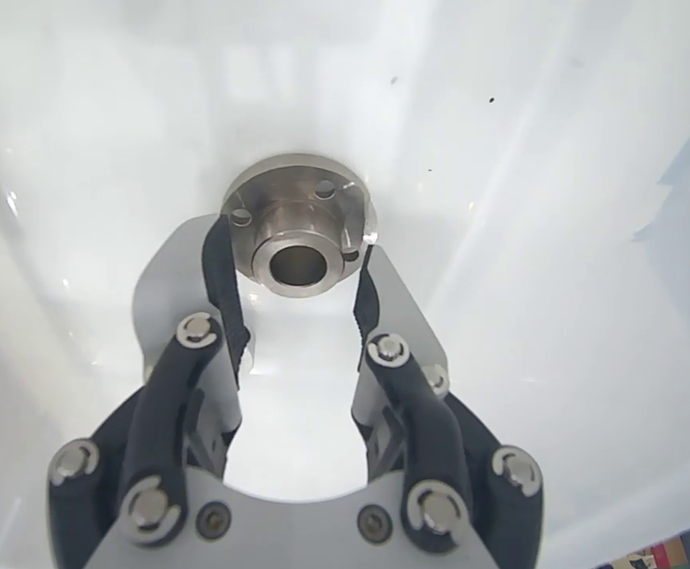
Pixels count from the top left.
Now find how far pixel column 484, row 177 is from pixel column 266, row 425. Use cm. 20.2
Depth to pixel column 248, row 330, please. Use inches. 7.1
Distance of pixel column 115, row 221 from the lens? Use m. 0.130
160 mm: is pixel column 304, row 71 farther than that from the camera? nope
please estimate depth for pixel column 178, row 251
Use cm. 10.1
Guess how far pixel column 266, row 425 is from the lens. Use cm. 25.1
